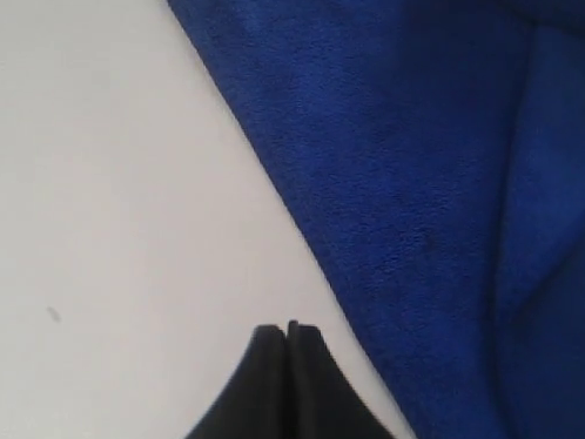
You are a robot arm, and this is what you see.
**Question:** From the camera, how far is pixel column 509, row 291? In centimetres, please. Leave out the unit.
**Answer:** 20.0

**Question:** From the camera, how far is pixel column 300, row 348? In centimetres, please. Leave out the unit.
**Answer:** 10.3

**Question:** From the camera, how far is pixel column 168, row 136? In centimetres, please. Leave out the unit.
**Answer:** 22.4

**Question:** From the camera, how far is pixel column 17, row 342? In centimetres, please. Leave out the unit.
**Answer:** 19.6

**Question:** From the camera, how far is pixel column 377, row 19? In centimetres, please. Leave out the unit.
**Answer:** 23.8

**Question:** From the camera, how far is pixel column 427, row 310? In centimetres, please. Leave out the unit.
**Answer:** 20.0

